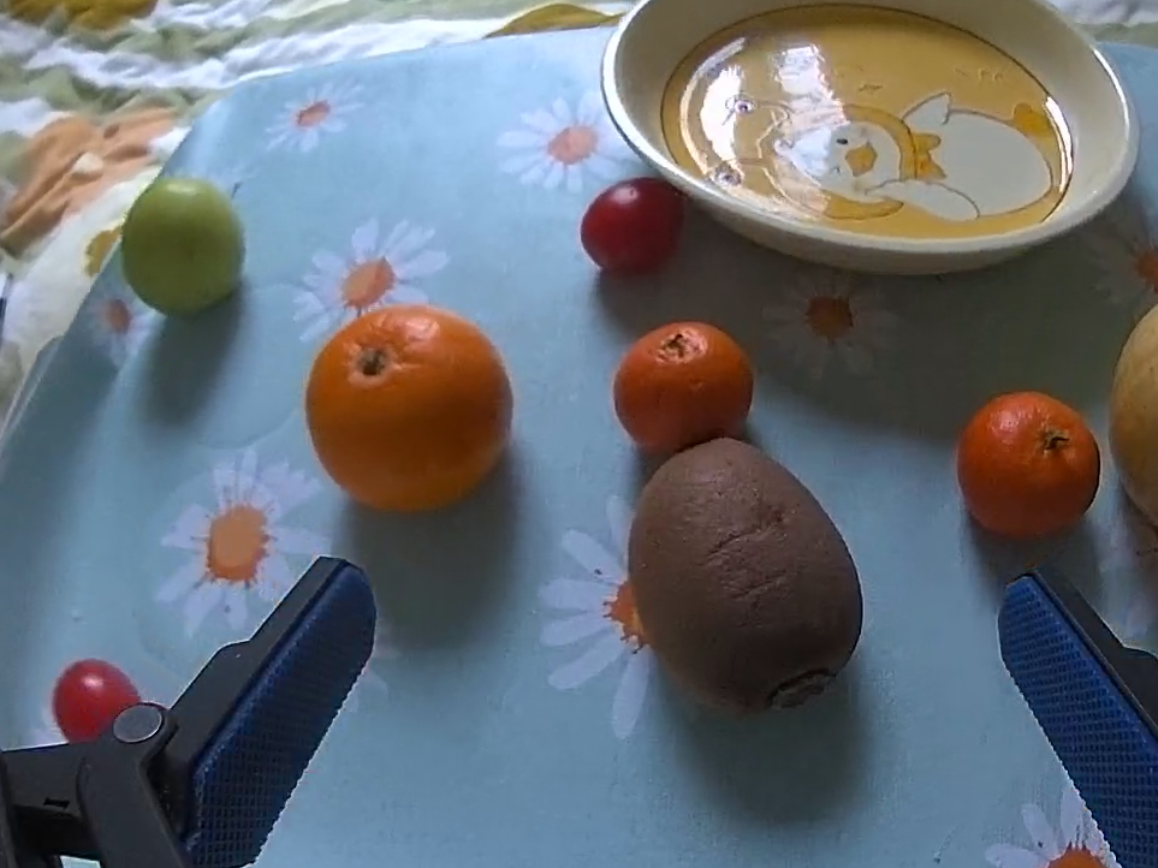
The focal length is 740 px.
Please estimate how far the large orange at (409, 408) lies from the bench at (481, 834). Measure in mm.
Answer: 108
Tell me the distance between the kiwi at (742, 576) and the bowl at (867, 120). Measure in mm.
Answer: 191
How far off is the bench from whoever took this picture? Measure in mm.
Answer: 147
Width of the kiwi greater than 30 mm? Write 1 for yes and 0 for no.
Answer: 1
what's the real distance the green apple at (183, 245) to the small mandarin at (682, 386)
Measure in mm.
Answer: 191
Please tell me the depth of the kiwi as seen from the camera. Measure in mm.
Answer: 148
